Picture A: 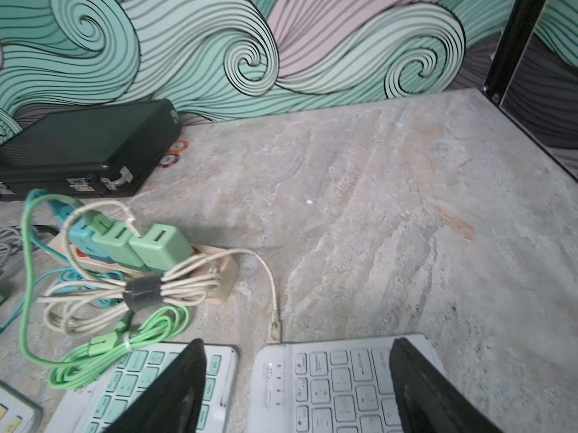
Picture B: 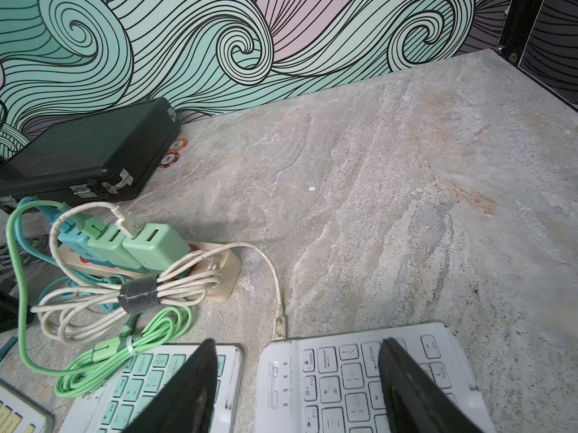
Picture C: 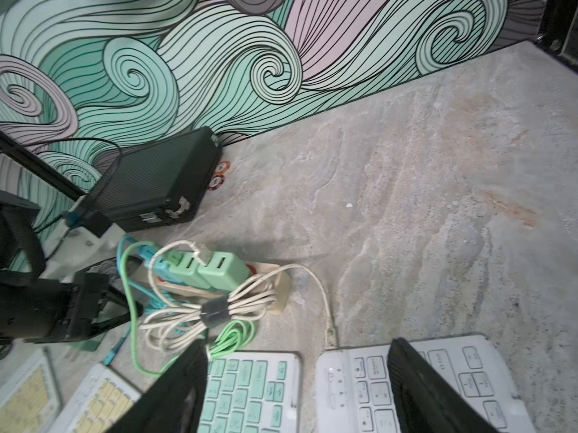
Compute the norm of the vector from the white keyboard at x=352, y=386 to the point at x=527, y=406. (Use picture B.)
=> 4 inches
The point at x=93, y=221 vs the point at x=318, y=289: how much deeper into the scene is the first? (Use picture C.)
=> 2 inches
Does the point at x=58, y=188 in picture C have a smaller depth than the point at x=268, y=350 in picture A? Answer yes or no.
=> no
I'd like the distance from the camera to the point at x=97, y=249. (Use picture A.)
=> 10 inches
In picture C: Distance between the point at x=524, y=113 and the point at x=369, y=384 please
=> 15 inches
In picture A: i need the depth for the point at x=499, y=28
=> 17 inches
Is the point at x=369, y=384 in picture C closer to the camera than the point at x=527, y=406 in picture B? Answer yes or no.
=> no
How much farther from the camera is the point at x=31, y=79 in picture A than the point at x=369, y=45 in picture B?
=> 3 inches
